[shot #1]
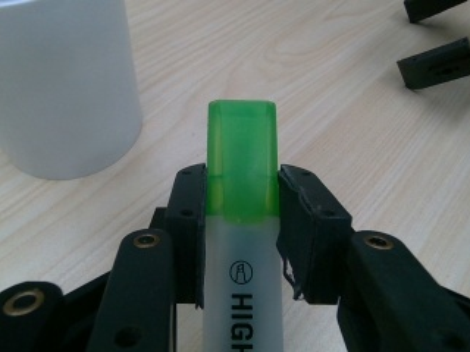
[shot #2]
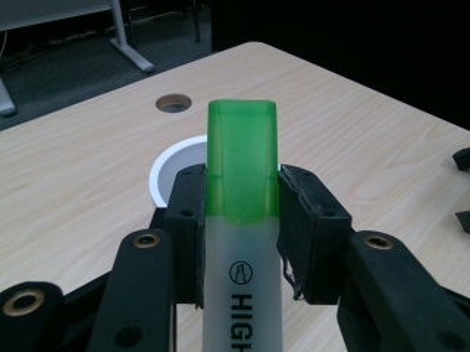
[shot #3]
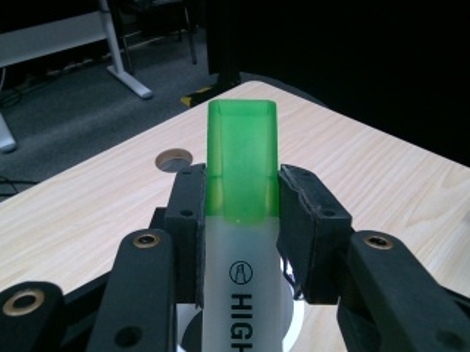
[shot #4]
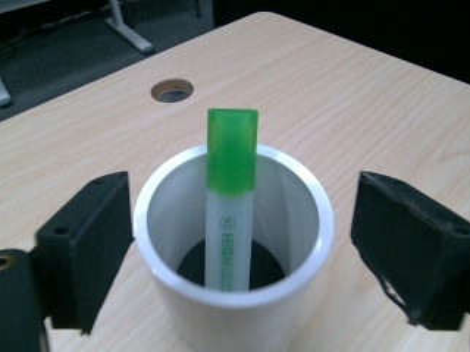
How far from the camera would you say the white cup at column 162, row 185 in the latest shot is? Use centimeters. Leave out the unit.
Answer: 15.2
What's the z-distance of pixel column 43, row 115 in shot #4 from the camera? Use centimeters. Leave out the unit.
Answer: 33.9
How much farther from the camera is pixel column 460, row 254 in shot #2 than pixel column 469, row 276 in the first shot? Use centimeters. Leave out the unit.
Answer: 12.4
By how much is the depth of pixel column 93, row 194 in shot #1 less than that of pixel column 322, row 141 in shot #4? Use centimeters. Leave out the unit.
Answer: 14.7
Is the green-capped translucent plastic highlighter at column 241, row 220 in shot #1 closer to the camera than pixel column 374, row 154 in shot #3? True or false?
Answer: true
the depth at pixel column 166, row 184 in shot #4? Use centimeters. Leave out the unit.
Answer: 15.5
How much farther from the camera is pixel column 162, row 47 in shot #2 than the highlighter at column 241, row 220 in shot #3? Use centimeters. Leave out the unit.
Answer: 201.8
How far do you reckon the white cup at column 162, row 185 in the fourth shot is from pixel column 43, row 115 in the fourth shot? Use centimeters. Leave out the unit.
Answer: 26.7
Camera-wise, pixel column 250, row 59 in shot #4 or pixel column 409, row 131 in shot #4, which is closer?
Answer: pixel column 409, row 131 in shot #4
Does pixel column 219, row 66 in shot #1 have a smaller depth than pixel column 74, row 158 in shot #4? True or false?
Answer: true
